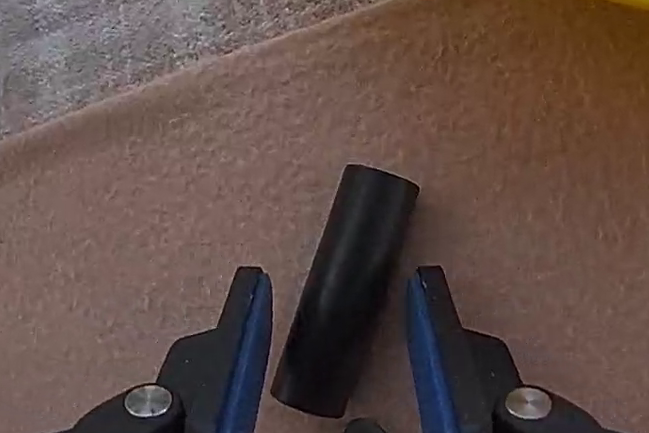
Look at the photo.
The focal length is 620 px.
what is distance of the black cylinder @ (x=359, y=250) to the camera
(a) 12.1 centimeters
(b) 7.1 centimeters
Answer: (a)
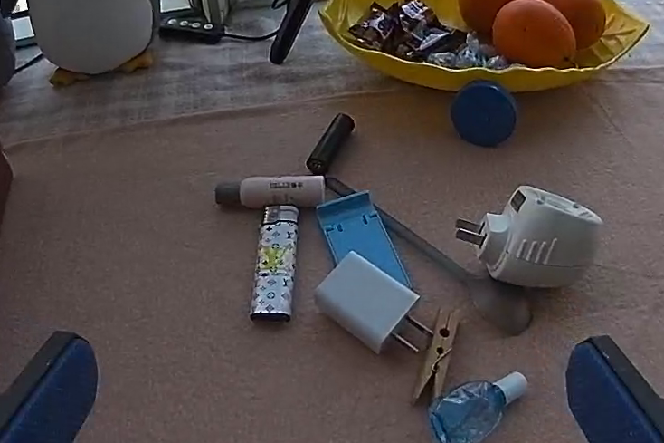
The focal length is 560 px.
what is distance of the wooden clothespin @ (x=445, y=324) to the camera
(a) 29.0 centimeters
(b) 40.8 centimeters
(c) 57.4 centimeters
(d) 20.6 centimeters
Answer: (a)
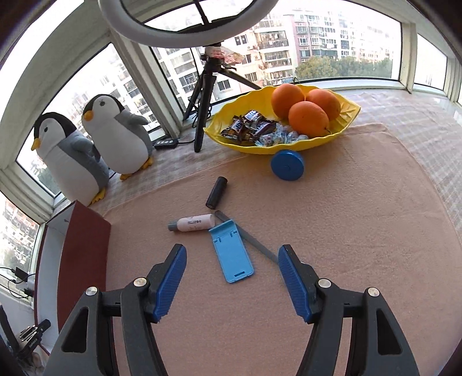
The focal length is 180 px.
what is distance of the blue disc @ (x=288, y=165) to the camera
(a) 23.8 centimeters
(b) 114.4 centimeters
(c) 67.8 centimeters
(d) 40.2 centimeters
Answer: (a)
